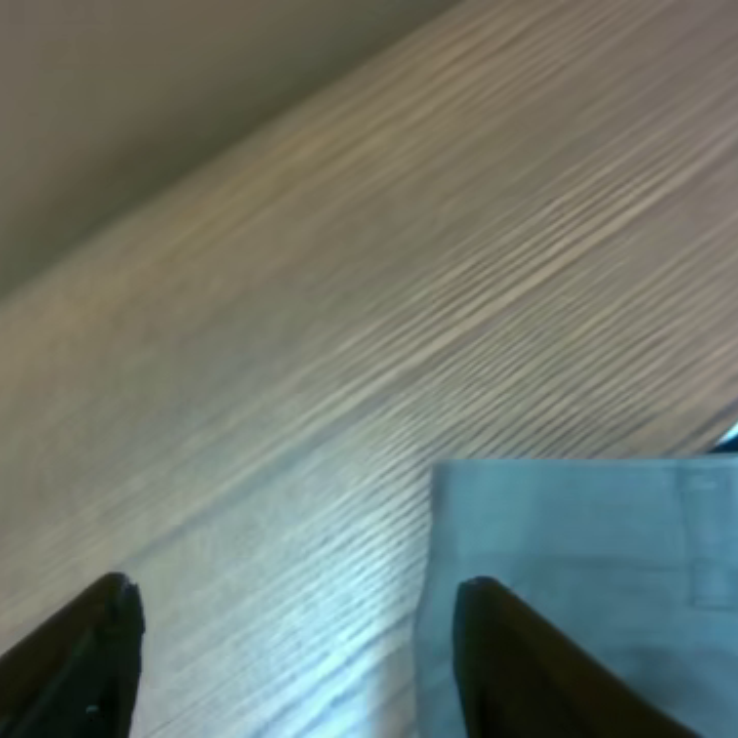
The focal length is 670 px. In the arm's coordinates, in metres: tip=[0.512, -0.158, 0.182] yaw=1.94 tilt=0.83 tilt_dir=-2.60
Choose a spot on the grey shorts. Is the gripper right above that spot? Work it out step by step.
Grey shorts: at (712, 595)
Going straight down, the gripper lands at: (382, 628)
Gap right in the image ≈ 0.120 m
Gap up in the image ≈ 0.011 m
Image right, in the arm's axes = (cos(yaw), sin(yaw)) = (cos(1.94), sin(1.94)) = (-0.361, 0.933)
Image up, in the arm's axes = (-sin(yaw), cos(yaw)) = (-0.933, -0.361)
Move = gap right * image right + gap up * image up = 0.120 * (-0.361, 0.933) + 0.011 * (-0.933, -0.361) = (-0.054, 0.108) m
Goal = tip + move = (0.512, -0.158) + (-0.054, 0.108) = (0.458, -0.050) m
Distance to move = sqrt((-0.054)^2 + 0.108^2) = 0.121 m
Lined up (within 0.02 m)? 0.121 >= 0.02, so no
